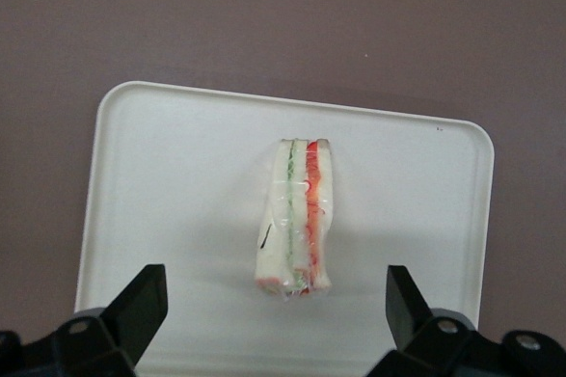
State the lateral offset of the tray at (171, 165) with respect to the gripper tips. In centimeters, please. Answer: 11.3 left
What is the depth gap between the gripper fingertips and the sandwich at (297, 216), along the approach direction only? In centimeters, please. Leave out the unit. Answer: 12.2
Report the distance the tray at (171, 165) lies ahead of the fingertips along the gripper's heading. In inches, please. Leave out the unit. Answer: 7.4
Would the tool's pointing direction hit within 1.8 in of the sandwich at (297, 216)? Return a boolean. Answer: True
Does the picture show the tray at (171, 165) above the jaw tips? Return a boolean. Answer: True
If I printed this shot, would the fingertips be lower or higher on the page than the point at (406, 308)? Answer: Higher
